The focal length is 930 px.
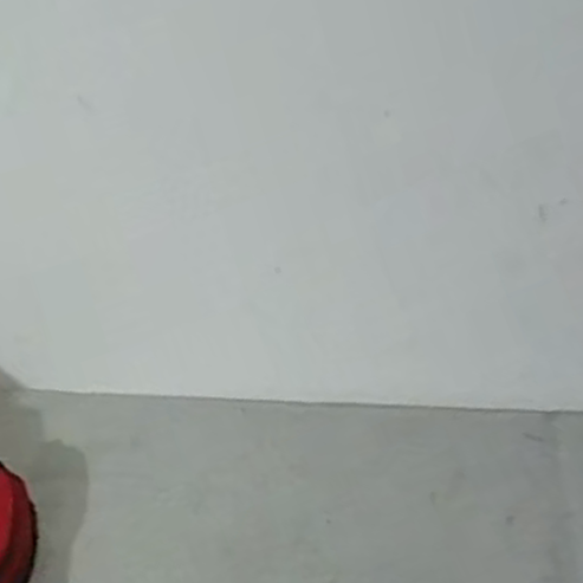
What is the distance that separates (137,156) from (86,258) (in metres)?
0.117

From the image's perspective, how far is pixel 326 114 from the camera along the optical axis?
33.27 inches

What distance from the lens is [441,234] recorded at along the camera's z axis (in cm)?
84.9

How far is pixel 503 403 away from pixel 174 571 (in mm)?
376

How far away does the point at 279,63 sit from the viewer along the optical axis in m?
0.840

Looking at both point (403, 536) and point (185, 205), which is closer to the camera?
point (403, 536)

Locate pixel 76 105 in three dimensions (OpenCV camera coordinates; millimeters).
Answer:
(-204, -176, 889)

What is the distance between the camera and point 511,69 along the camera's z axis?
80.7 centimetres

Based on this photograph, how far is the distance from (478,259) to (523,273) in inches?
1.69

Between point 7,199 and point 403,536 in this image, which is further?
point 7,199

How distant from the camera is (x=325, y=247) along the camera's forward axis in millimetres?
881

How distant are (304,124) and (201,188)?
0.121m

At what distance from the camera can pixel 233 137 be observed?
87.8 centimetres

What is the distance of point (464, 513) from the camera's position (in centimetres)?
84.1

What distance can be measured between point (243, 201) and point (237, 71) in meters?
0.119

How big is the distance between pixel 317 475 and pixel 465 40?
415 millimetres

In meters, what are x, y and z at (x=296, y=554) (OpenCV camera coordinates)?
(0.004, 0.230, 0.808)

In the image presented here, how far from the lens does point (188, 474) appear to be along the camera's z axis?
882 mm

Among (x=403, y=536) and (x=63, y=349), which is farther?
(x=63, y=349)

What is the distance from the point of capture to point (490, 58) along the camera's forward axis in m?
0.798

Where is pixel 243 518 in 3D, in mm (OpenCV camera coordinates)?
(-44, 205, 836)
